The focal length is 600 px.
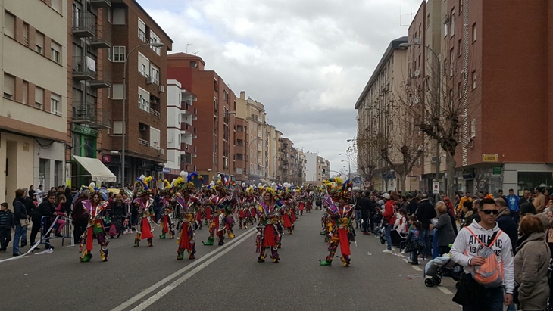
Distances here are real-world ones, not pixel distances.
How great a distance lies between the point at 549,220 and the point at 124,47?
3715 cm

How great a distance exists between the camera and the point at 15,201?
1638 centimetres

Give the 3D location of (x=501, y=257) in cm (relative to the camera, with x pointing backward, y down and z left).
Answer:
(-555, 94, -208)

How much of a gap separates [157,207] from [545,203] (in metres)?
17.6

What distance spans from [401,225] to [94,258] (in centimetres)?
857

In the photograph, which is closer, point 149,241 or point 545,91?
point 149,241

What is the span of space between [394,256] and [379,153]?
30.1 metres

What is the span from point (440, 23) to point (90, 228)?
4044 cm

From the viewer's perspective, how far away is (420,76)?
164 feet

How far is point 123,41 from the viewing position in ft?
137

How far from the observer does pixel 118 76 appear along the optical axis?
136 feet

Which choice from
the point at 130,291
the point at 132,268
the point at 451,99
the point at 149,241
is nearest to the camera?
the point at 130,291

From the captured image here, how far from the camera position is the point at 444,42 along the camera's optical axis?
44250 millimetres

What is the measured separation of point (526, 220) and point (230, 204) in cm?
1268

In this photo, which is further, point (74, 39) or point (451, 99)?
point (74, 39)

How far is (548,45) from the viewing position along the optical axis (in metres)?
33.7

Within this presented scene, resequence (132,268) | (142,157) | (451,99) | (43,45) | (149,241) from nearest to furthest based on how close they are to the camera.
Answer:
(132,268) → (149,241) → (451,99) → (43,45) → (142,157)

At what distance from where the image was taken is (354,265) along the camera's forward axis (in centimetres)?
1355

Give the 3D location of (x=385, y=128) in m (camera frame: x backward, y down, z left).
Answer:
(-53.59, -2.42, -9.73)

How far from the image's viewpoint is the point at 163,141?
52.4m

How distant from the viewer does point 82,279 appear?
11.0 meters

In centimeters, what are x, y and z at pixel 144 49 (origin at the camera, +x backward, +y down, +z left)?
(-4591, -808, 1007)

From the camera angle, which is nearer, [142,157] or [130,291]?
[130,291]
